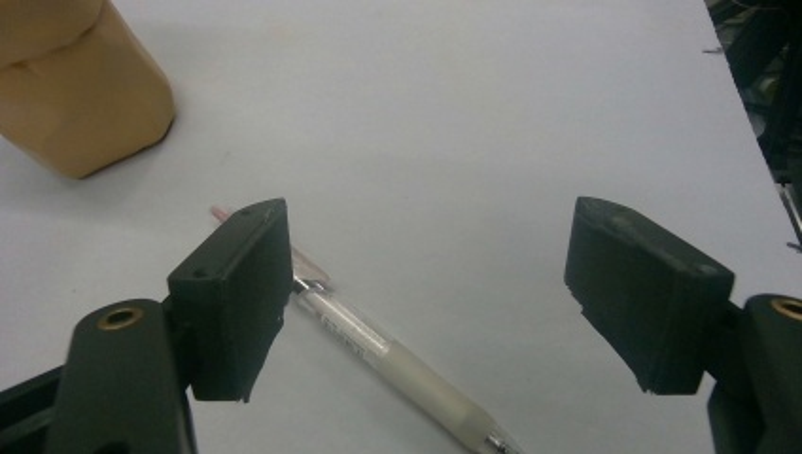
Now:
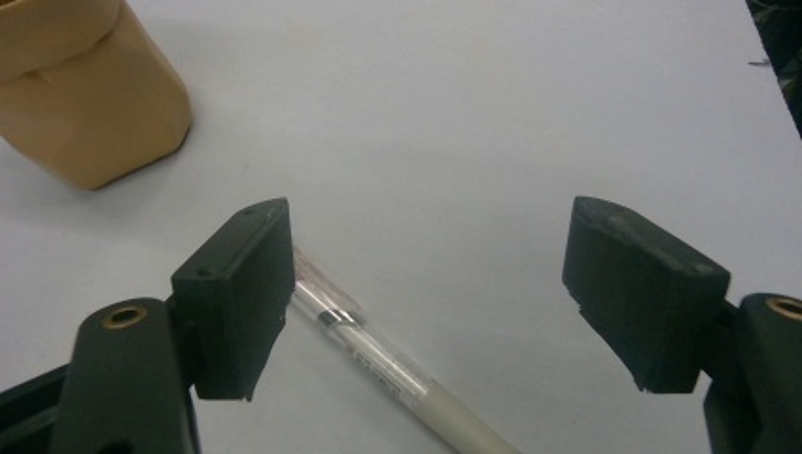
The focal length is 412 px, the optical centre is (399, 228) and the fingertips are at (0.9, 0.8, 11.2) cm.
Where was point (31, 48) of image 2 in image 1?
[17, 39]
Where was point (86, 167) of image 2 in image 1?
[72, 156]
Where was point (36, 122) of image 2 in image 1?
[24, 111]
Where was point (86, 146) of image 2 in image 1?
[71, 135]
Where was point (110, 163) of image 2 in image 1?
[95, 152]
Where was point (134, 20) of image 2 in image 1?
[117, 16]
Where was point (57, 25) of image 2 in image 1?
[42, 18]
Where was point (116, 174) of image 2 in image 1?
[101, 164]
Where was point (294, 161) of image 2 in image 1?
[274, 153]
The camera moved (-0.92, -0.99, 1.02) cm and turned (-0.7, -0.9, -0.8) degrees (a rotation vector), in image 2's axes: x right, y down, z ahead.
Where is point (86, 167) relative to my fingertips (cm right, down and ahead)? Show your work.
In image 1: (72, 156)
Lens distortion: small
Corrected for the turn = (72, 156) rotated by (0.7, 0.9, 0.8) degrees = (83, 147)
Shift in y = 147 - 167 = -20 px
Pixels from centre = 147 - 228 = -81 px
Depth = (focal length * move down - pixels from centre * move ahead) / shift = (412 * (-0.99) - (-81) * 1.02) / (-20) = (-407.88 - (-82.62)) / (-20) = -325.26 / (-20) = 16.3 cm
Right of the camera: about -12.6 cm
Down from the camera: about -2.4 cm
From the fingertips = (right, down, depth) - fingertips = (-12.6, -2.4, 16.3) - (0.9, 0.8, 11.2) = (-13.5, -3.2, 5.1) cm
Would closing now pinch that exact spot? no
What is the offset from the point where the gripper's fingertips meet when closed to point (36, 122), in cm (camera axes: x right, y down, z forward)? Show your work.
In image 1: (24, 111)
Lens distortion: small
Corrected for the turn = (24, 111) rotated by (0.7, 0.9, 0.8) degrees = (36, 102)
Shift in y = 102 - 122 = -20 px
Pixels from centre = 102 - 228 = -126 px
Depth = (focal length * move down - pixels from centre * move ahead) / shift = (412 * (-0.99) - (-126) * 1.02) / (-20) = (-407.88 - (-128.52)) / (-20) = -279.36 / (-20) = 14.0 cm
Right of the camera: about -12.5 cm
Down from the camera: about -3.6 cm
From the fingertips = (right, down, depth) - fingertips = (-12.5, -3.6, 14.0) - (0.9, 0.8, 11.2) = (-13.4, -4.4, 2.8) cm
Would closing now pinch that exact spot? no
